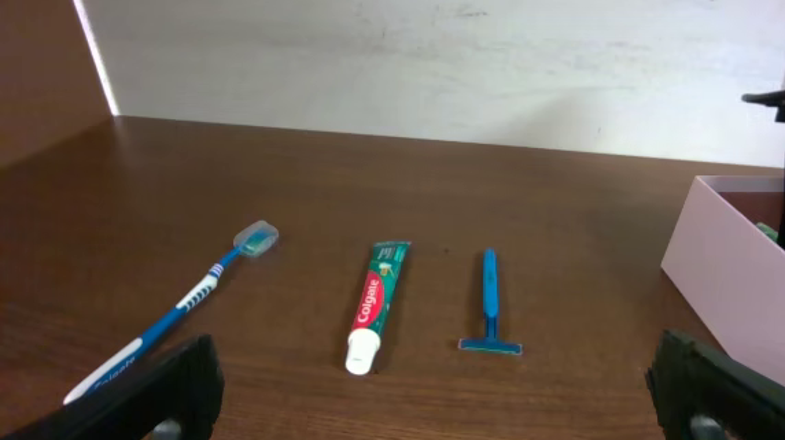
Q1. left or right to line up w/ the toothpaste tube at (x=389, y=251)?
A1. Left

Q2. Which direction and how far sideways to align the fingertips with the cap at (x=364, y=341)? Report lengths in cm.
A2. Left by 4.9 cm

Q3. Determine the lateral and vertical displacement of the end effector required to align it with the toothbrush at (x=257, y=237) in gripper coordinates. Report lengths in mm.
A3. Left by 161 mm, then down by 131 mm

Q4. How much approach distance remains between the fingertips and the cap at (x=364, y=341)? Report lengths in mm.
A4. 145 mm

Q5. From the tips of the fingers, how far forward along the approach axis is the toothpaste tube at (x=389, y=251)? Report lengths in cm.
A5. 25.0 cm

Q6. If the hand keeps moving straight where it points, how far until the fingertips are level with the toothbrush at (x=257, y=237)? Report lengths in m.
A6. 0.265 m

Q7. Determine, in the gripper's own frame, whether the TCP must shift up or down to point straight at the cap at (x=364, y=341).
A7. Down

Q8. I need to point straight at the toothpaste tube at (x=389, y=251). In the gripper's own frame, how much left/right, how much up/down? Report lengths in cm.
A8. Left by 4.4 cm, then down by 13.5 cm

